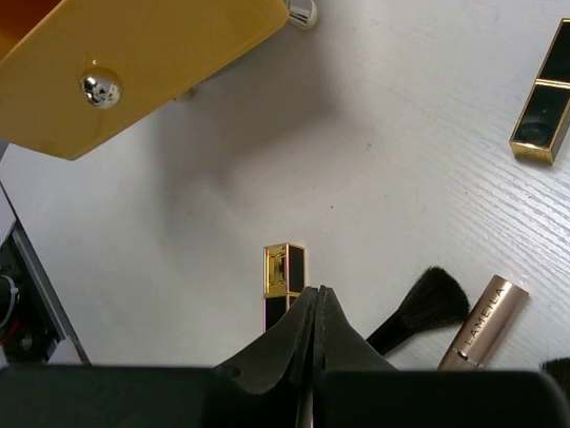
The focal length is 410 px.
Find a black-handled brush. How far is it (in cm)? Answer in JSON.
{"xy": [435, 304], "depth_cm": 24.8}
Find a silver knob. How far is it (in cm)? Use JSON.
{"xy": [100, 90], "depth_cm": 23.7}
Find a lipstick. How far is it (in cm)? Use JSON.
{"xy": [503, 298], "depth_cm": 22.1}
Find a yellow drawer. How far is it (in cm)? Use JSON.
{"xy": [154, 42], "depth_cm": 22.6}
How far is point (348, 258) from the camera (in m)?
0.294
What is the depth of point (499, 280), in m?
0.225
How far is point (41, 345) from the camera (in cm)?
47.8
